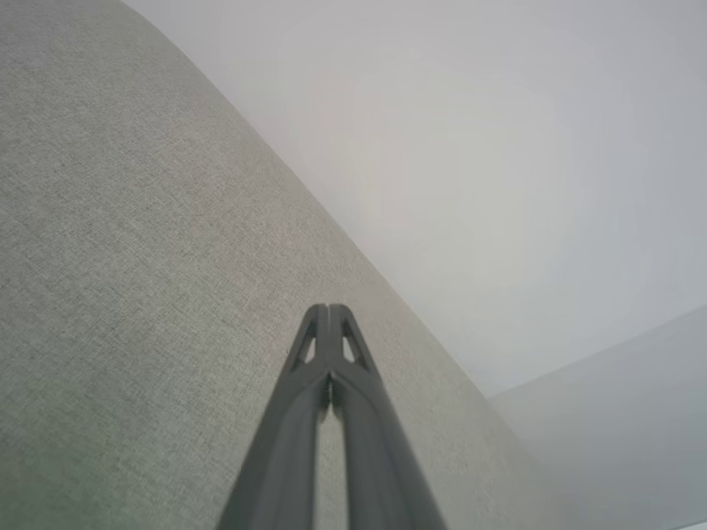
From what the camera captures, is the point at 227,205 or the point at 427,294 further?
the point at 427,294

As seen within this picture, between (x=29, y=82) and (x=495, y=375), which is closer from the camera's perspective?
(x=29, y=82)

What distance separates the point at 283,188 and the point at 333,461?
0.299 m

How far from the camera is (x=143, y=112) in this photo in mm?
292

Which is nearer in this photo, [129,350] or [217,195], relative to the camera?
[129,350]

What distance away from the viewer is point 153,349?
18.1 centimetres

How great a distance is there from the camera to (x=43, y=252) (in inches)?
6.43

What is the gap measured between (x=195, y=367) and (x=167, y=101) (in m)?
0.269

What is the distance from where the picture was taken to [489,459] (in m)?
0.432

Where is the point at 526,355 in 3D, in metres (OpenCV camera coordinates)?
(0.374, 0.197, 0.780)

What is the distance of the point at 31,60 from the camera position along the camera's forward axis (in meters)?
0.231

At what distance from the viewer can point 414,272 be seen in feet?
2.389

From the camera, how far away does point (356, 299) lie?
0.387m

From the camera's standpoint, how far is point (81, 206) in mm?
193

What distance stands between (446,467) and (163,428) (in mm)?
275

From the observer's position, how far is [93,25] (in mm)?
326

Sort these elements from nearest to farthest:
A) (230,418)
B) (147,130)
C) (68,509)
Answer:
(68,509) < (230,418) < (147,130)

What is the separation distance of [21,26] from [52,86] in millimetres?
71

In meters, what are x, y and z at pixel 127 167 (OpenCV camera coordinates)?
(-0.154, -0.067, 0.238)

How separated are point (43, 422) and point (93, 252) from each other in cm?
8.8

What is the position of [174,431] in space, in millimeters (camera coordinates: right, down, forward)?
(-88, 83, 169)

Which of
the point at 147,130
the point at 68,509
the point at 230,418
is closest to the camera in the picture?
the point at 68,509
